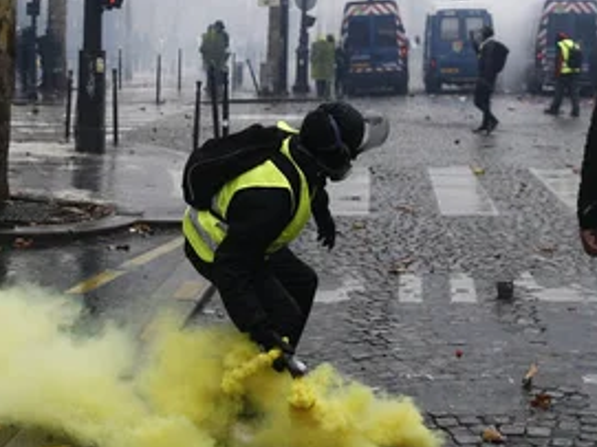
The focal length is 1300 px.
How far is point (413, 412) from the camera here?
438 centimetres

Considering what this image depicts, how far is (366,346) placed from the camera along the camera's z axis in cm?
590

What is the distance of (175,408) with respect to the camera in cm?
427

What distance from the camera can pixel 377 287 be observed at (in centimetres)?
738

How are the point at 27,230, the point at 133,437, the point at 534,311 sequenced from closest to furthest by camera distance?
the point at 133,437 → the point at 534,311 → the point at 27,230

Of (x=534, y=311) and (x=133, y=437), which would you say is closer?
(x=133, y=437)

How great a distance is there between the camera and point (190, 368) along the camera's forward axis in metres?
4.32

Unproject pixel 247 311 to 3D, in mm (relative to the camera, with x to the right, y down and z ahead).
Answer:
(-157, 272, 4045)

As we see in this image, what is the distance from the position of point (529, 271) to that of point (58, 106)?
61.7 feet

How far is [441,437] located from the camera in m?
4.54

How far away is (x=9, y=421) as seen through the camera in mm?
4473

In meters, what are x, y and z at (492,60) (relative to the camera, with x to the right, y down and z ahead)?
(2.91, -2.45, 19.43)

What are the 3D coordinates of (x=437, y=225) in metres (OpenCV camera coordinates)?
(1.05, 0.02, 9.82)

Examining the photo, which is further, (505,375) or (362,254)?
(362,254)

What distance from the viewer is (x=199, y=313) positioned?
6563mm

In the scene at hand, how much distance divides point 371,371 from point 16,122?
1541 cm

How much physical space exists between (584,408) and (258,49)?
5337 cm

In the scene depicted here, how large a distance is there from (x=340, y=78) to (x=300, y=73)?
1.09 meters

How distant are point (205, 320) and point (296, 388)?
8.24ft

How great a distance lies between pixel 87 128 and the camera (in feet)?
47.4

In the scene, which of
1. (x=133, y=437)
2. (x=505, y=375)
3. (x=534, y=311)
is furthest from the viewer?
(x=534, y=311)

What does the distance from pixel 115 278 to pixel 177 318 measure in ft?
3.81
